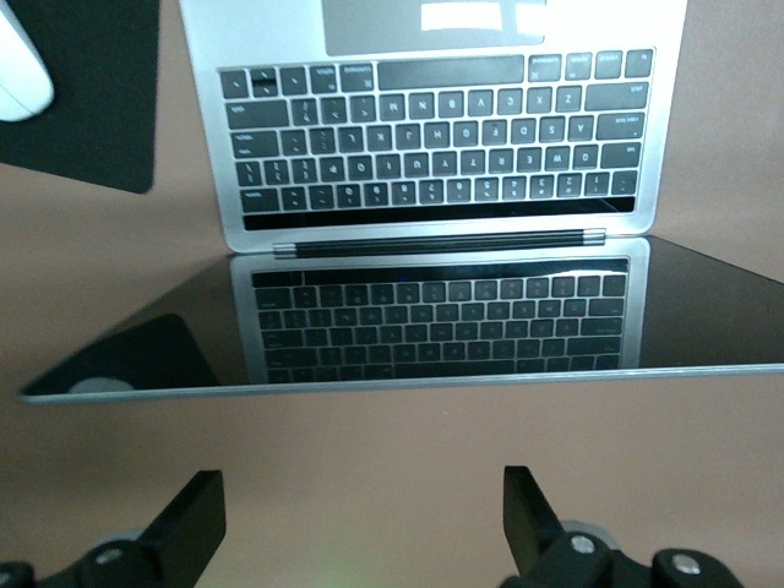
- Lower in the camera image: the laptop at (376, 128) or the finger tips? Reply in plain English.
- The finger tips are lower in the camera image.
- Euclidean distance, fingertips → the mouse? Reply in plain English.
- The distance from the fingertips to the mouse is 0.316 m.
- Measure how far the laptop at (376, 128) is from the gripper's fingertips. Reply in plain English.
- The separation between the fingertips and the laptop at (376, 128) measures 0.225 m.
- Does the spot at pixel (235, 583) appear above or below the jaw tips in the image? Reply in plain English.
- The spot at pixel (235, 583) appears below the jaw tips in the image.
